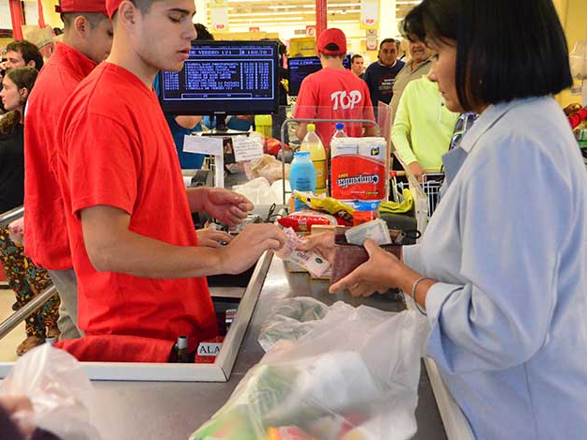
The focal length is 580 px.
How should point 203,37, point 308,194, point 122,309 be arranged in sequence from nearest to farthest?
point 122,309, point 308,194, point 203,37

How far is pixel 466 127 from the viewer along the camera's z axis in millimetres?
3274

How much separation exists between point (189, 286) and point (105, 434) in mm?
517

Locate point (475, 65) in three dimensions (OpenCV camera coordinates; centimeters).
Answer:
(32, -27, 103)

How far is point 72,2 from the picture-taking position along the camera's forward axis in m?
2.04

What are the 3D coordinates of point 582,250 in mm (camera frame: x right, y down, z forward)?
(496, 53, 1012)

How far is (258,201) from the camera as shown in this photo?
2922 mm

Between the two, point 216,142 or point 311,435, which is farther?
point 216,142

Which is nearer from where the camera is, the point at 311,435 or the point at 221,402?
the point at 311,435

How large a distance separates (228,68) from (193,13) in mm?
1613

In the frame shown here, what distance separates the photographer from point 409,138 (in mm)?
3973

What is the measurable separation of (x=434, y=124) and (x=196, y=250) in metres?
2.76

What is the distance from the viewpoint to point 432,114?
3.75 metres

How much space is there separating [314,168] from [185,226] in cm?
114

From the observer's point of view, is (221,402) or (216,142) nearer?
(221,402)

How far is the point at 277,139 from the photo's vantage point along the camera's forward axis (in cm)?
430

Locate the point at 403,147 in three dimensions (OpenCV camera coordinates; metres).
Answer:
(0.71, -0.47, 3.77)

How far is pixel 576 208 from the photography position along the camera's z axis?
3.21 ft

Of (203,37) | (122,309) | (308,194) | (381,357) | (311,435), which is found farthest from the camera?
(203,37)

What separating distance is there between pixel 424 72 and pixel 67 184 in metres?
3.96

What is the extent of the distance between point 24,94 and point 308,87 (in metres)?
2.11

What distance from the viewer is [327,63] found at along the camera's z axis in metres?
4.95

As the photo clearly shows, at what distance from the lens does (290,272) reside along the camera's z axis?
75.5 inches
